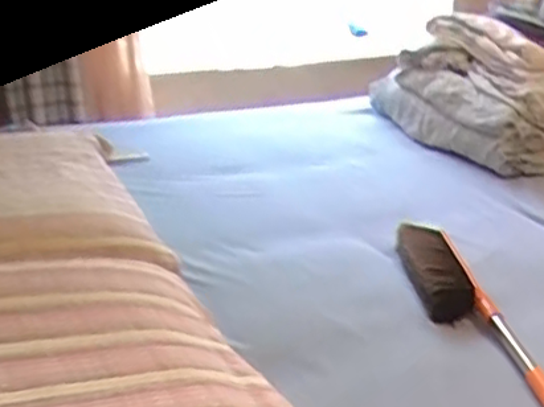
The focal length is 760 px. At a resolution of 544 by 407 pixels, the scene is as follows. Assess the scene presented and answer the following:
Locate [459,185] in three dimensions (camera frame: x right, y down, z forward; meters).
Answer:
(0.393, -0.038, 1.564)

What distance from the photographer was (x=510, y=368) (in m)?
1.02

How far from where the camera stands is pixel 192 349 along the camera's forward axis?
905mm

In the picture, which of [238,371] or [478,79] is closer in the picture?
[238,371]

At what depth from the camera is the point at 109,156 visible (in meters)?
1.48

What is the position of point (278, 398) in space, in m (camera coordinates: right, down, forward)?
(0.007, 0.217, 0.844)

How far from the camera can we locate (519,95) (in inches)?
64.84

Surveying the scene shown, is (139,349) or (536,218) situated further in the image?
(536,218)

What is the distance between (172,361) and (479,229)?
30.14 inches

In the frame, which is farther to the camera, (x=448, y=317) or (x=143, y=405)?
(x=448, y=317)

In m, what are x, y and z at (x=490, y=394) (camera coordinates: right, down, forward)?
(0.283, 0.249, 0.960)

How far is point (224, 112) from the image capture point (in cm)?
185.5

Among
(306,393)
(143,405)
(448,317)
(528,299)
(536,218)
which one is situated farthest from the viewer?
(536,218)

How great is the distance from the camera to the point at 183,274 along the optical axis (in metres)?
1.16

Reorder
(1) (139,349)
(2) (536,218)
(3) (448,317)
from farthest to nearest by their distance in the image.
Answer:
(2) (536,218) > (3) (448,317) > (1) (139,349)

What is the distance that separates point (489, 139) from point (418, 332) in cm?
65.4

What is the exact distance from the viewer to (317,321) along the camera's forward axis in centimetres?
113.3

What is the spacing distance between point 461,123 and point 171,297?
895mm

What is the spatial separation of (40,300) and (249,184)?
2.270ft

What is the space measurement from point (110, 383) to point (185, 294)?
0.31 metres

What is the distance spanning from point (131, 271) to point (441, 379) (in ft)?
1.47

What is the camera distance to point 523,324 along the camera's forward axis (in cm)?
133.1

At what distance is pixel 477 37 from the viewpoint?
1.78 metres
